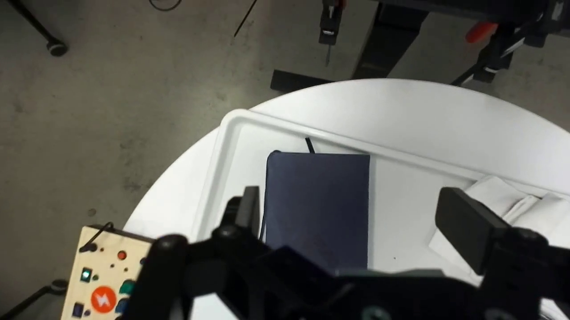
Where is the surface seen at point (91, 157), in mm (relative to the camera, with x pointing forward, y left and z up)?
(1345, 800, 16)

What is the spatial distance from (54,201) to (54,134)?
277 millimetres

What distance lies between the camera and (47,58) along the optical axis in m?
1.37

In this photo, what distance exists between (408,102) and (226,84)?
91.2 cm

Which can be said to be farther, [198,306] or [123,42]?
[123,42]

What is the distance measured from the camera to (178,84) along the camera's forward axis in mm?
1297

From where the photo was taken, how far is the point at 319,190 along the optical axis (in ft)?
1.54

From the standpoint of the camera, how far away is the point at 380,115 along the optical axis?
48.9 centimetres

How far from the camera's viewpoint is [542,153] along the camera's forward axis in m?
0.46

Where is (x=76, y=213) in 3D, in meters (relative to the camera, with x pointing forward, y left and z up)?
(1.354, 0.866, -0.215)

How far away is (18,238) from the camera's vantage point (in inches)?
54.40

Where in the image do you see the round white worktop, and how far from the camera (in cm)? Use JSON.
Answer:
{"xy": [413, 106], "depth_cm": 48.4}

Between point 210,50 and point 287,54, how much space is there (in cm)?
30.4

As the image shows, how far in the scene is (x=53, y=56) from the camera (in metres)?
1.36

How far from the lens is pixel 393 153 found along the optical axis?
0.46 meters

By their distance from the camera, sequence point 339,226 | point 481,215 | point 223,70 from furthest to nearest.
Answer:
point 223,70
point 339,226
point 481,215

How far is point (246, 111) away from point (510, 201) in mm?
397

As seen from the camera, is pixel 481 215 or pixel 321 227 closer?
pixel 481 215
